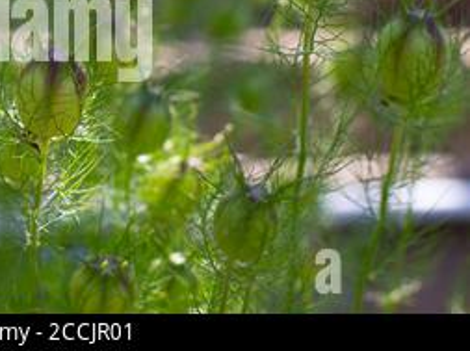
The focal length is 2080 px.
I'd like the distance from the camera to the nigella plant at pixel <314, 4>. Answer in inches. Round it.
Depth: 21 inches.

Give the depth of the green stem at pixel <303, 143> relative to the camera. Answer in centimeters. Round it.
Around 55 centimeters.

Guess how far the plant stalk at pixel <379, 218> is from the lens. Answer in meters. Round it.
The camera is 0.58 meters from the plant stalk at pixel <379, 218>.

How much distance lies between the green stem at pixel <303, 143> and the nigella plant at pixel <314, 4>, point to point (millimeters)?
approx 39 millimeters

